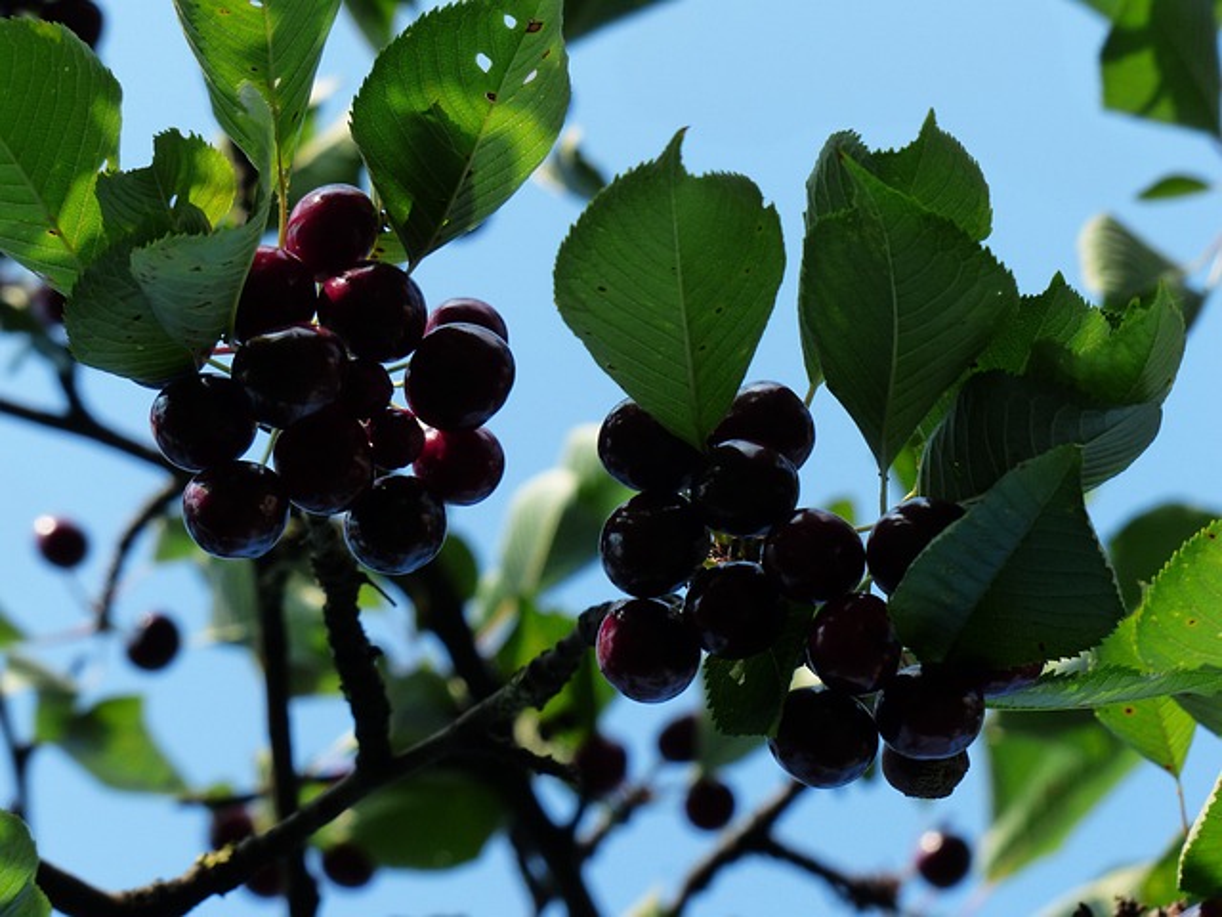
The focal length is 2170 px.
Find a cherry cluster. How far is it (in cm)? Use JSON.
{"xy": [776, 581], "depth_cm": 40.6}
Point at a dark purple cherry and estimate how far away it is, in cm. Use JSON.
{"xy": [291, 373], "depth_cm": 40.4}
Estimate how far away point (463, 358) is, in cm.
42.8
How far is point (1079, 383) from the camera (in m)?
0.383
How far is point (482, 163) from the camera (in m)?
0.432
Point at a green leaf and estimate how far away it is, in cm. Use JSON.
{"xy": [674, 285], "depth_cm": 39.9}
